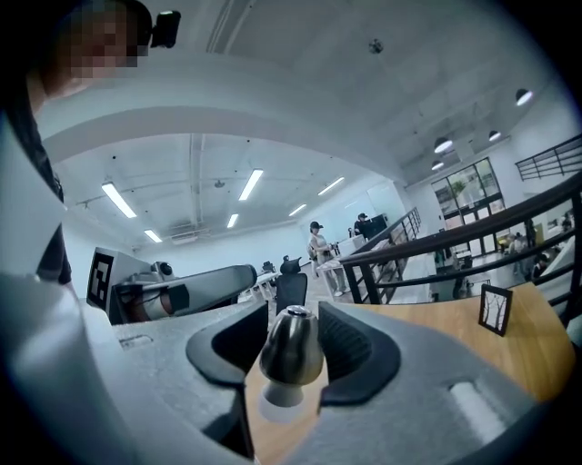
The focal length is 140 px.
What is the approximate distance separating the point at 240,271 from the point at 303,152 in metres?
3.930

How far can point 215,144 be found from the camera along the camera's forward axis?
7.042ft

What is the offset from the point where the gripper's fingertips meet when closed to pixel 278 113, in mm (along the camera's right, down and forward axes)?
(-106, -987, 768)

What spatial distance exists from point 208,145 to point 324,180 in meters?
4.302

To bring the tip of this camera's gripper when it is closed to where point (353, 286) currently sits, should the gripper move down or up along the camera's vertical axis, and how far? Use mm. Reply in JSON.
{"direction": "down", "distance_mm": 354}

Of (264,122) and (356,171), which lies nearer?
(264,122)

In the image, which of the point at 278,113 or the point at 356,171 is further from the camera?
the point at 356,171

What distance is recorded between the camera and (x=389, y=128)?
2.890m

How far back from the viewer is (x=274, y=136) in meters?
0.999

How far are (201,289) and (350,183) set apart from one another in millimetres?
5785

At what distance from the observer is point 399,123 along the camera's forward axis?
2.700m

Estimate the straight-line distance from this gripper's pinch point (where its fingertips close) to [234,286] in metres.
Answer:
0.047

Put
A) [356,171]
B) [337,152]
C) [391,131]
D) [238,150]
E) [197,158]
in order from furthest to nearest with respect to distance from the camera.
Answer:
[356,171] → [391,131] → [238,150] → [197,158] → [337,152]

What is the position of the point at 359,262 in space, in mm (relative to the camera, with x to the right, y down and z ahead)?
(454, 200, 875)

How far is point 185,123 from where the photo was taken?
1.895 feet

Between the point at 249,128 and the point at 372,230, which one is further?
the point at 372,230

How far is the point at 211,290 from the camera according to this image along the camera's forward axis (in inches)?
4.05

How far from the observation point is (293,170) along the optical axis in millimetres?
4065

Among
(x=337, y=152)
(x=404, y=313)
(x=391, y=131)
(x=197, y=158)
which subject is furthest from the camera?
(x=391, y=131)

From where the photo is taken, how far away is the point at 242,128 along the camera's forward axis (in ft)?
2.663

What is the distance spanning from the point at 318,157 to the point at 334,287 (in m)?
3.596

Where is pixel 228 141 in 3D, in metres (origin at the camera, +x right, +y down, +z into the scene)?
(-1.247, -1.778, 2.225)

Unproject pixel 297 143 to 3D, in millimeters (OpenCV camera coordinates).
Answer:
(44, -856, 1183)

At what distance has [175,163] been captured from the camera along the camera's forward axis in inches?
75.53

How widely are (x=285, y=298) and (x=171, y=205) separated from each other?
388.0 cm

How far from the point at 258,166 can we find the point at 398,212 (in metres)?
4.478

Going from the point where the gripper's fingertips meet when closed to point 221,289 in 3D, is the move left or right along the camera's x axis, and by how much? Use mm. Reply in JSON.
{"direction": "left", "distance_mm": 56}
